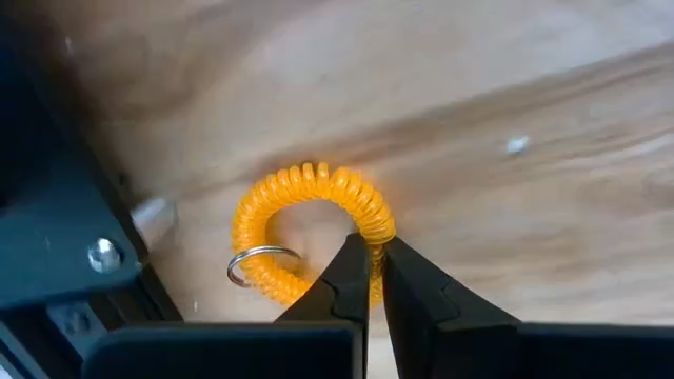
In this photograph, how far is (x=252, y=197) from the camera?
100 millimetres

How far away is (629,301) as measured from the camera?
98 millimetres

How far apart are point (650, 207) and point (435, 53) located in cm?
6.9

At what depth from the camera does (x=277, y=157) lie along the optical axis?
0.10m

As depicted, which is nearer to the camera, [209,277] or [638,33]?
[638,33]

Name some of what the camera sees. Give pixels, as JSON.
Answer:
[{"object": "small metal key ring", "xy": [256, 265]}, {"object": "orange coil ring", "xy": [305, 190]}]

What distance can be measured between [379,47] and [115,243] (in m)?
0.09

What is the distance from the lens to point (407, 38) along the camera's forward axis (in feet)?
0.27

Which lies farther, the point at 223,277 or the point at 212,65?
the point at 223,277

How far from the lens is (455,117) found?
0.09 meters

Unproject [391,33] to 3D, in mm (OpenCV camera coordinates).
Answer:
(12, -38, 81)

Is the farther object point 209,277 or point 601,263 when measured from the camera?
point 209,277

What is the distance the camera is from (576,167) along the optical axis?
0.283ft

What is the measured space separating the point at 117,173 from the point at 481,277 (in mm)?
119

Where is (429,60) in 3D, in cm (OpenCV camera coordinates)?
(2.2, -3.2, 8.2)

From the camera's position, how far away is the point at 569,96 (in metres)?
0.08

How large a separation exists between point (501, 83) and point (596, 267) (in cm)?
6.0

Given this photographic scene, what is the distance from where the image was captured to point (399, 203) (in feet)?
0.32
